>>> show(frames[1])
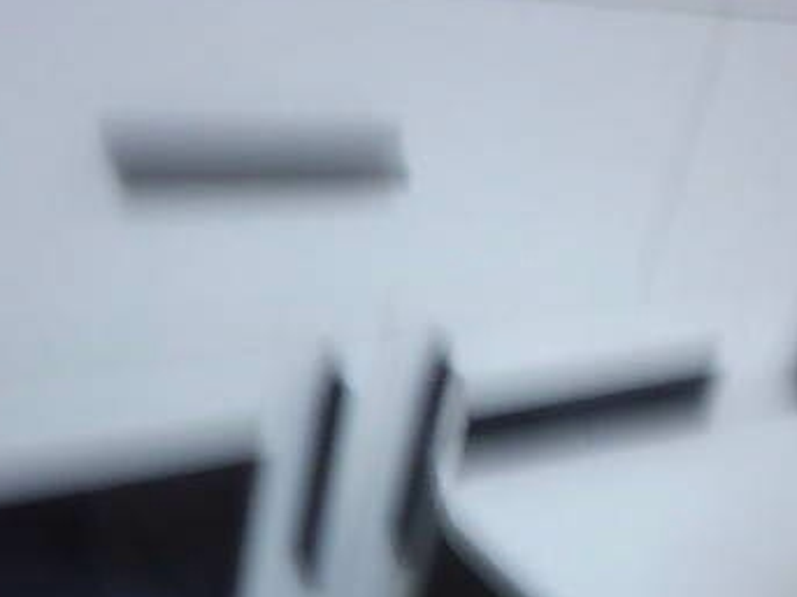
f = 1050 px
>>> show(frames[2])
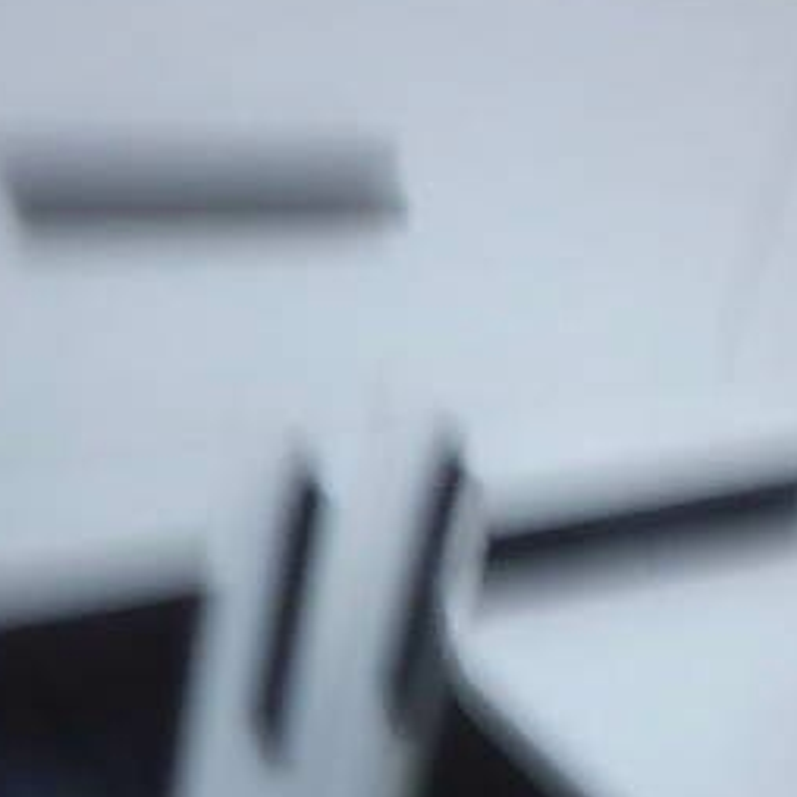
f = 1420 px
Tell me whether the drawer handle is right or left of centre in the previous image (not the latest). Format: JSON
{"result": "left"}
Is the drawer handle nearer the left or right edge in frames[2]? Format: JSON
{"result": "left"}
